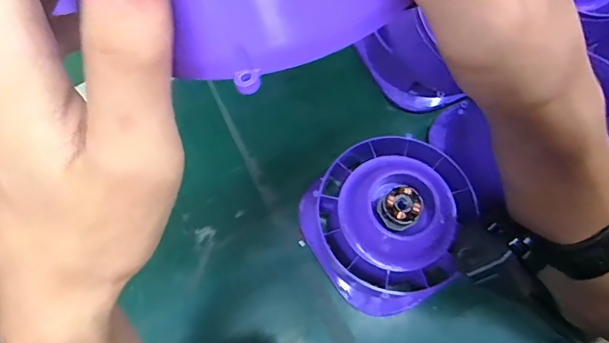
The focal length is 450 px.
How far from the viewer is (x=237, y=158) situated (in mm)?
425

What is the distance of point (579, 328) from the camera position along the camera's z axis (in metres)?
0.349

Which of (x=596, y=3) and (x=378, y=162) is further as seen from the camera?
(x=596, y=3)

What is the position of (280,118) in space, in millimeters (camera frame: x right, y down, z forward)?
(-23, -52, 432)

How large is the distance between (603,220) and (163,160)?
8.83 inches

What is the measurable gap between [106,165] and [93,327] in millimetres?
65

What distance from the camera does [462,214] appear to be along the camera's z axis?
0.361 metres

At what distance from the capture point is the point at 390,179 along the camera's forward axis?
0.357 meters

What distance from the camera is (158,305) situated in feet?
1.263

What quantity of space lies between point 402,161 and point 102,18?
0.943ft

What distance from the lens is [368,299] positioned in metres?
0.377

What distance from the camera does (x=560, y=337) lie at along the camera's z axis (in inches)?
14.01

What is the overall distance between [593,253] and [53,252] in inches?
10.30

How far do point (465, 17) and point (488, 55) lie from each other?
0.047 ft

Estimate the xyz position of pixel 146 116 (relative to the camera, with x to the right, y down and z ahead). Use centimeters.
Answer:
(-3.9, -1.3, 10.9)

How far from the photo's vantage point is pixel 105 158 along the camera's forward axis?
0.113 m

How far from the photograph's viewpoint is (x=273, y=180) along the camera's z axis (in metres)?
0.417

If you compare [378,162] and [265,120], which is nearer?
[378,162]

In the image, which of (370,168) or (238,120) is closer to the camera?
(370,168)

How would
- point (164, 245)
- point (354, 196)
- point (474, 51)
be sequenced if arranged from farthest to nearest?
point (164, 245) > point (354, 196) > point (474, 51)

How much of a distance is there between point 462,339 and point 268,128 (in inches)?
10.21

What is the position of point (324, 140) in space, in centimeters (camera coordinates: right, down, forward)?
(1.9, -2.9, 42.0)

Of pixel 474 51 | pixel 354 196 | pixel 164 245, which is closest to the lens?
pixel 474 51
